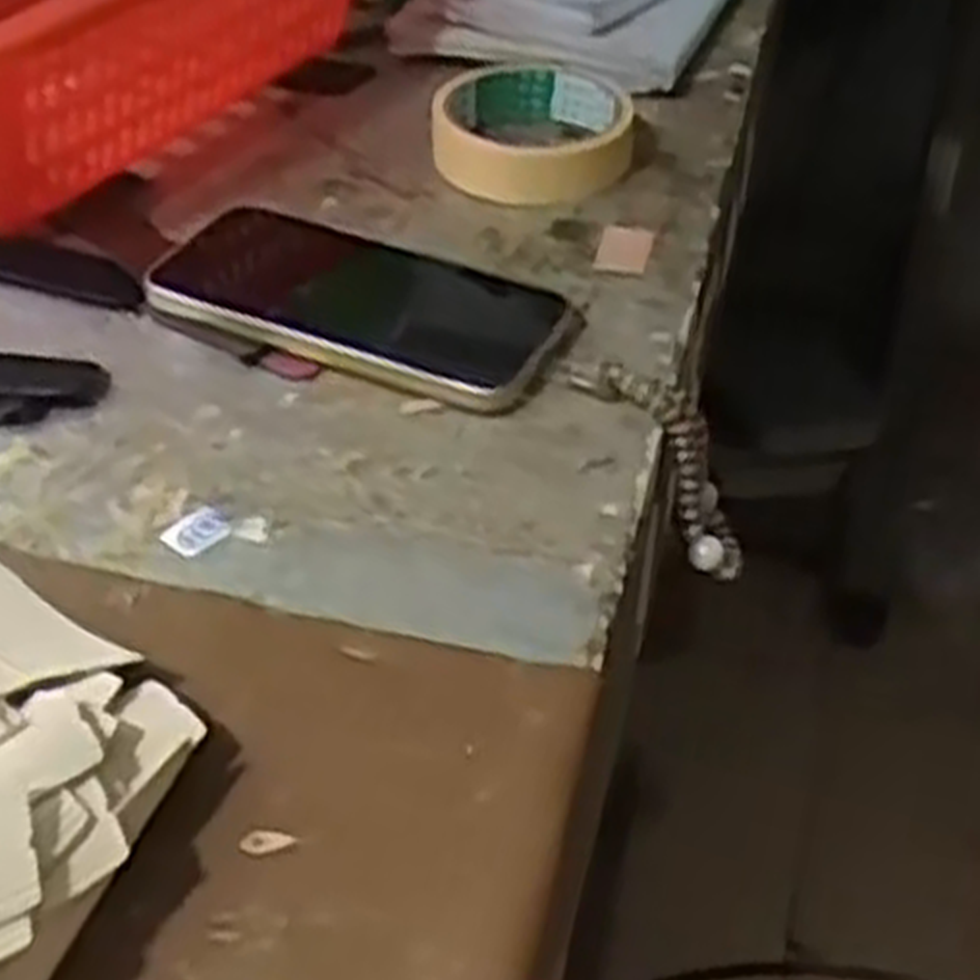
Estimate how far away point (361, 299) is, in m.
0.578
